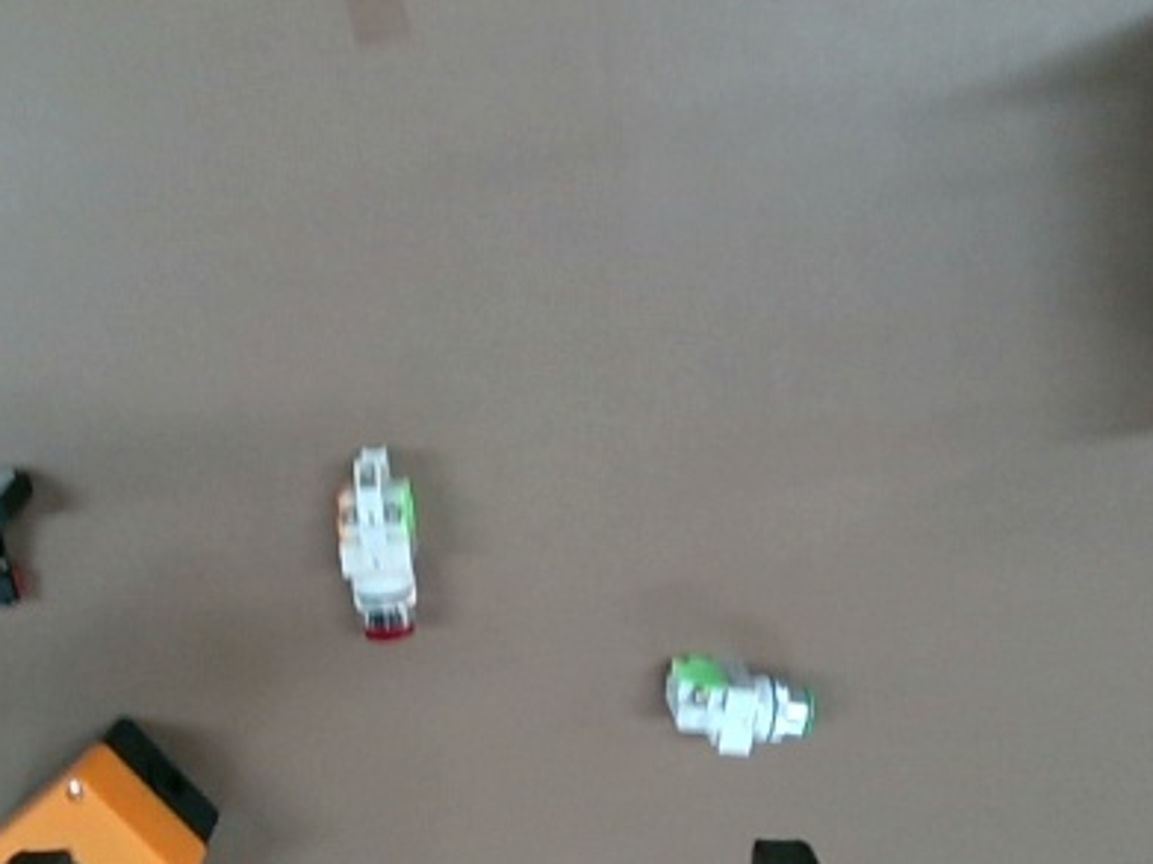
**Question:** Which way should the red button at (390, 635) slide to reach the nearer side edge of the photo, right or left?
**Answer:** left

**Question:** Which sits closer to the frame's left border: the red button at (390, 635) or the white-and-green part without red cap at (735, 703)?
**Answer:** the red button

